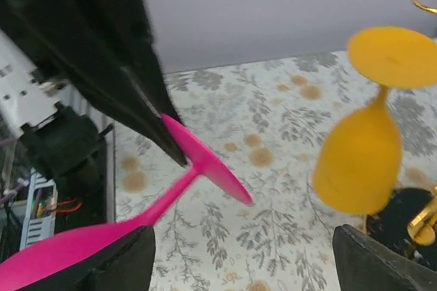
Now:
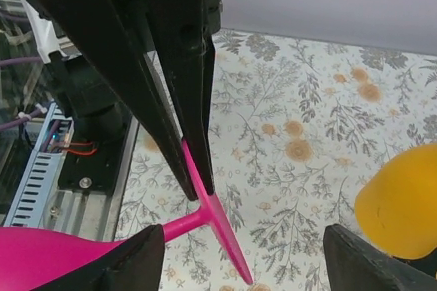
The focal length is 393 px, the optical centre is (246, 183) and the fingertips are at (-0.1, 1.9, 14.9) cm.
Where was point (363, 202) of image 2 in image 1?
[317, 179]
